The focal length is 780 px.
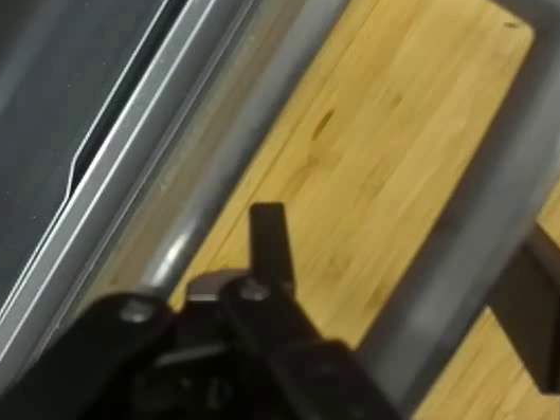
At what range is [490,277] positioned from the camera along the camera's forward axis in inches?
5.52

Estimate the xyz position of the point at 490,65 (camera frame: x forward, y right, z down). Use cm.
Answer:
(33.7, 9.1, -6.3)

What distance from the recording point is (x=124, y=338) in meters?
0.11

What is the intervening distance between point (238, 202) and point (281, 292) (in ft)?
0.81

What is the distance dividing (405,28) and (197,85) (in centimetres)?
10.8

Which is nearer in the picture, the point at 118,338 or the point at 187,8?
the point at 118,338

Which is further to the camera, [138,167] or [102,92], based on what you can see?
[102,92]

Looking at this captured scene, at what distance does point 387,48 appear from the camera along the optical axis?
359 mm

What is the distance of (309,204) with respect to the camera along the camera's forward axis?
359mm

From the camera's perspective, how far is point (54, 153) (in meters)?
0.38

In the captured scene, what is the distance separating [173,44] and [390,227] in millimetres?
122

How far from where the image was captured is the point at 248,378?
0.354ft

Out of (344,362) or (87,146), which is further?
(87,146)

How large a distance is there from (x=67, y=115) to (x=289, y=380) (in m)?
0.31

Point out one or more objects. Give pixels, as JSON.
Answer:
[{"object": "handle", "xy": [509, 168]}]

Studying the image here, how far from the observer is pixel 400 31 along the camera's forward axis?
14.09 inches

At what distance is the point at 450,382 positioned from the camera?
318mm

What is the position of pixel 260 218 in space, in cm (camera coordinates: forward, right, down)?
(15.8, -0.4, 0.2)
